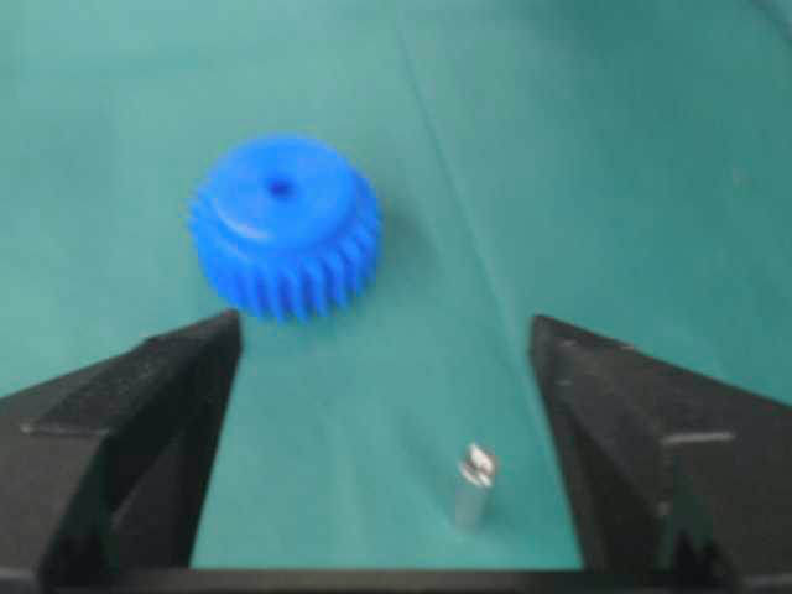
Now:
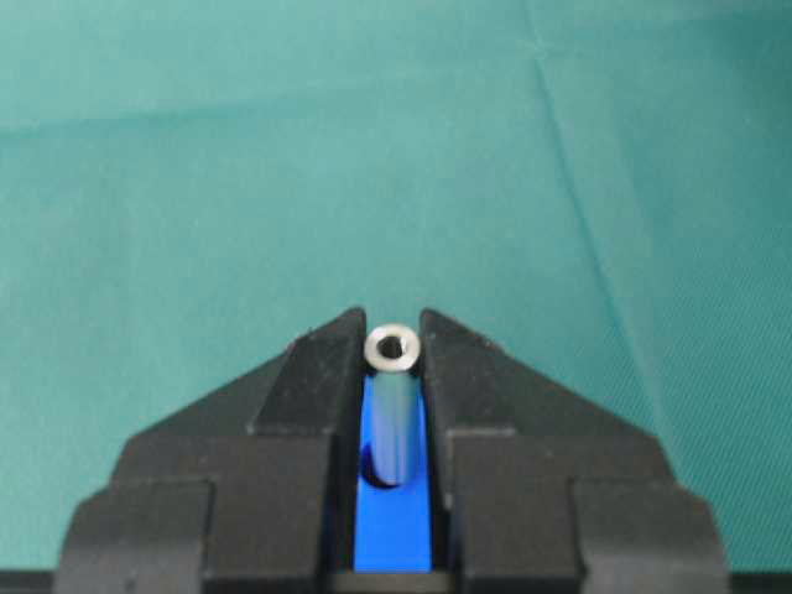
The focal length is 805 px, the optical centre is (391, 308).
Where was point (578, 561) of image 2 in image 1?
on the gripper
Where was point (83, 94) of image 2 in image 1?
[83, 40]
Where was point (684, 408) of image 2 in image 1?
[482, 198]
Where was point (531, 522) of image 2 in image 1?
on the gripper
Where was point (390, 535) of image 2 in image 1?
[282, 213]
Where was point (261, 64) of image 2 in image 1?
[208, 23]
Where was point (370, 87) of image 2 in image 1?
[282, 34]
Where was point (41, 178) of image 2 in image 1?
[54, 86]
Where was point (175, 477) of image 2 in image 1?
on the gripper
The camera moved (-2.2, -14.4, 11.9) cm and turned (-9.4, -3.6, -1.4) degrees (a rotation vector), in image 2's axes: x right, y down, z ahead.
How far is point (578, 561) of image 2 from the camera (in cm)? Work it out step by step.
Same point in image 1: it moves with the camera, so can't triangulate
Depth ≈ 7.7 cm
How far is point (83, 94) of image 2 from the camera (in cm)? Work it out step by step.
Same point in image 1: (83, 40)
Lens distortion: small
Corrected for the turn = (83, 40) rotated by (9.4, 3.6, 1.4) degrees = (128, -116)
Disparity in y = -116 − 94 = -210 px
Pixels from centre = -116 − 308 = -424 px
Depth = (focal length × move down − pixels from centre × move ahead) / disparity = (805 × (-14.4) − (-424) × 11.9) / (-210) = (-11592 − (-5045.6)) / (-210) = -6546.4 / (-210) = 31.2 cm
